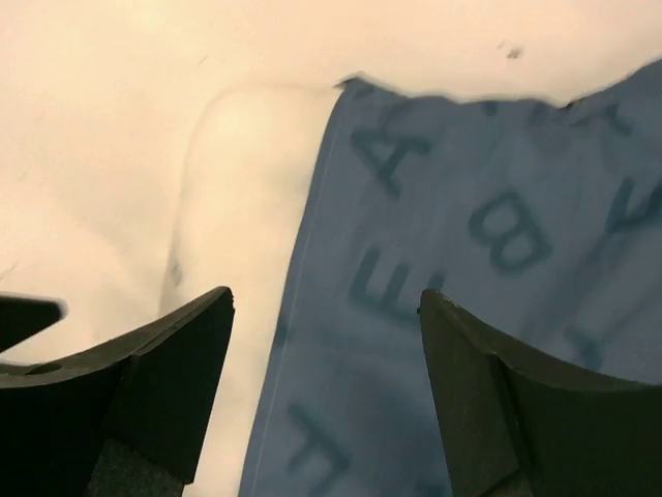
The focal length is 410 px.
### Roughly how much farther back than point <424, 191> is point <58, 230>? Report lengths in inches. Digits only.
3.7

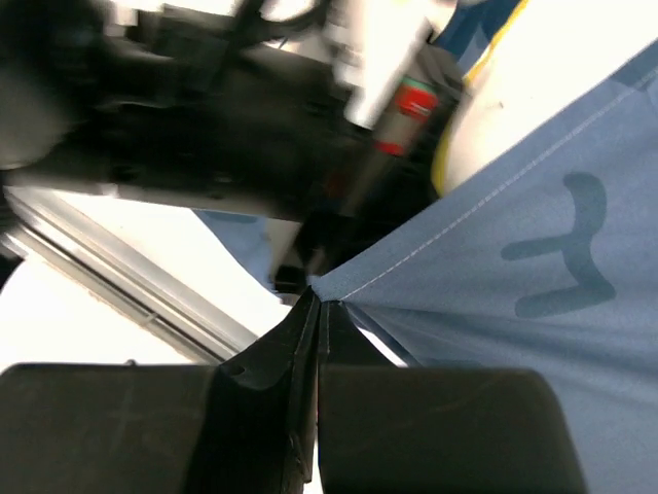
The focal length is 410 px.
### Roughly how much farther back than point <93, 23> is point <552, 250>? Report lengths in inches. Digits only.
3.5

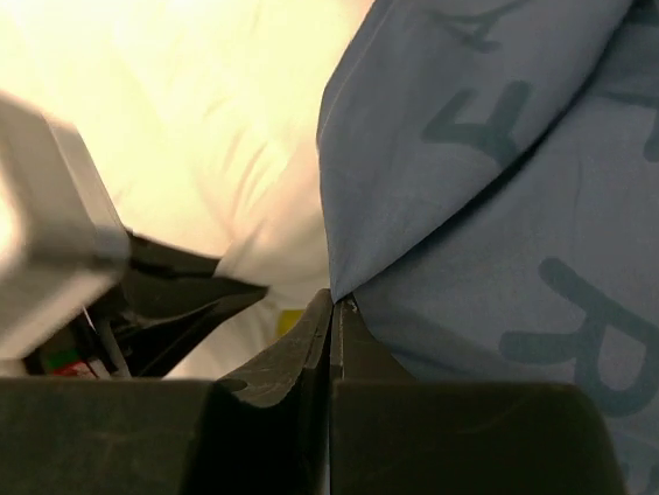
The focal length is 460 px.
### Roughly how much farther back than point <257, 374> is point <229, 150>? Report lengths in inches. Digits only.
9.6

